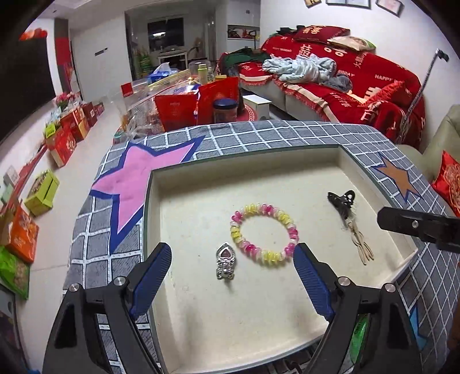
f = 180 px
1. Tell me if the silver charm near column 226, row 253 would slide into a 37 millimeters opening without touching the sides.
Yes.
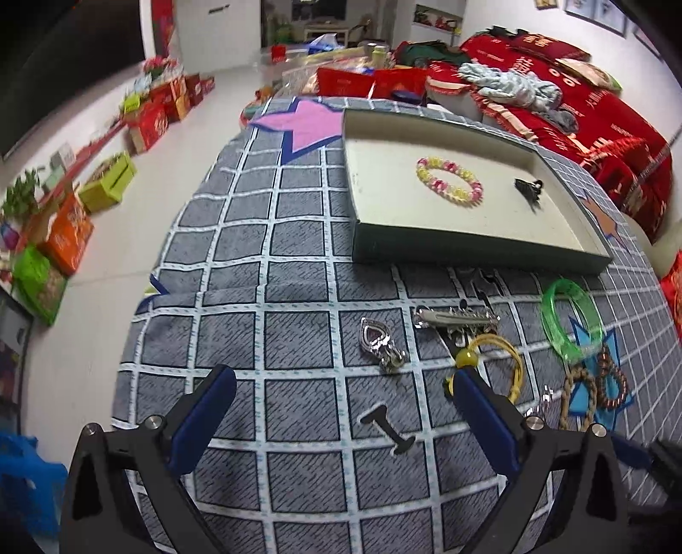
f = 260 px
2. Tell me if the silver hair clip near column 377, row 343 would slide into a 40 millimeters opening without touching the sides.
Yes.
